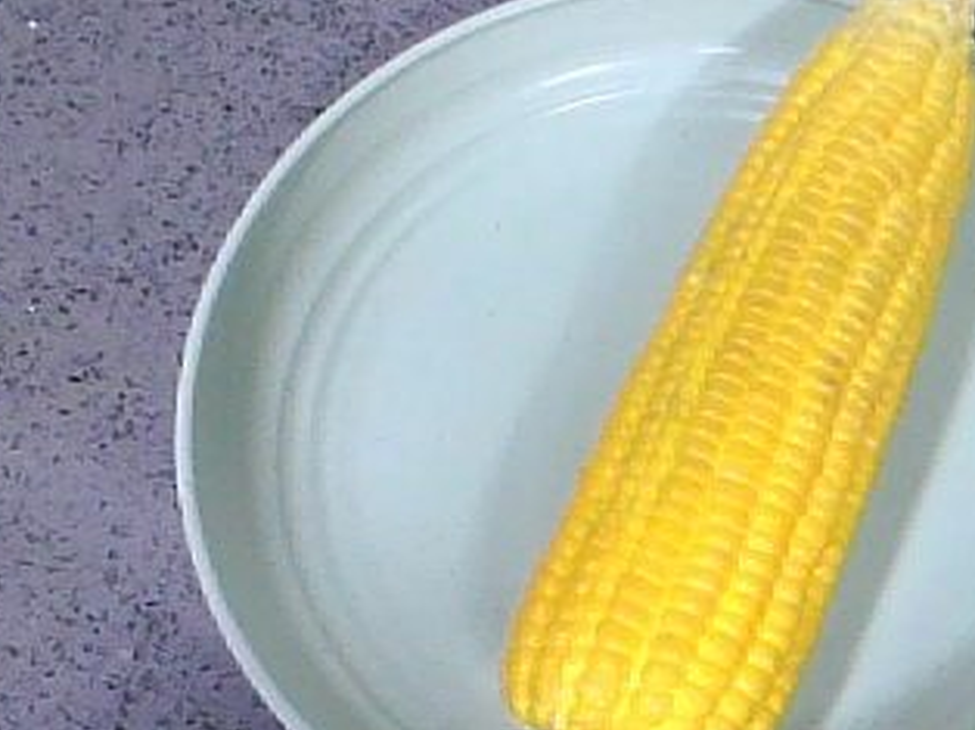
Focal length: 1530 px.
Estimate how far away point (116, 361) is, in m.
0.326
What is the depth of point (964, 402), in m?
0.316
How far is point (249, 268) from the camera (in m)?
0.307
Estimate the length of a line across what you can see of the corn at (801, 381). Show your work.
Physical size ≈ 4.5 cm
Edges: (664, 320), (891, 421)
Size in pixels = √((891 - 664)² + (421 - 320)²) = 248 px
